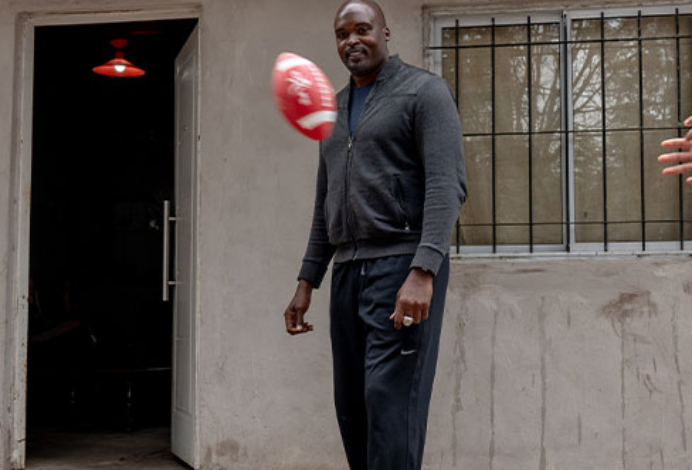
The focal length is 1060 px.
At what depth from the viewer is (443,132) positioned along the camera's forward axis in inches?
158

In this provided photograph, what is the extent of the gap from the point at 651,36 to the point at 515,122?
790 millimetres

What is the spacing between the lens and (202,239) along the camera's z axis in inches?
215

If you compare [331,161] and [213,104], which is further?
[213,104]

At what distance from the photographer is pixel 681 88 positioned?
5.28 meters

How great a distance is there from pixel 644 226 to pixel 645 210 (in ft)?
0.25

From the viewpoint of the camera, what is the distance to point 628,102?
531 cm

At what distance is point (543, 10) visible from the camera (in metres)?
5.35

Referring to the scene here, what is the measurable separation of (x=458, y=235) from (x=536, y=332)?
626 millimetres

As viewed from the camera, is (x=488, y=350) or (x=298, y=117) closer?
(x=298, y=117)

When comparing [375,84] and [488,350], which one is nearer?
[375,84]

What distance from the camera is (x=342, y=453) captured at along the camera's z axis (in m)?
5.22

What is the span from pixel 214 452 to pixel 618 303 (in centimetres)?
213

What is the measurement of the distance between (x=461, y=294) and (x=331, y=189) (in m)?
1.23

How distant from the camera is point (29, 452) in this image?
644 cm

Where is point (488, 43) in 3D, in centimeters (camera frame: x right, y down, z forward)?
(73, -98, 541)

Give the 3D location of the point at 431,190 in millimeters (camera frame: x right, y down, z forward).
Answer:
(318, -164, 3938)

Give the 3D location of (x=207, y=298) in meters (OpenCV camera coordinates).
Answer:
(-0.71, 0.33, 5.42)

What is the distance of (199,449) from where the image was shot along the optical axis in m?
5.38

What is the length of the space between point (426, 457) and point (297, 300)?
48.8 inches

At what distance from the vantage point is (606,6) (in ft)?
17.4
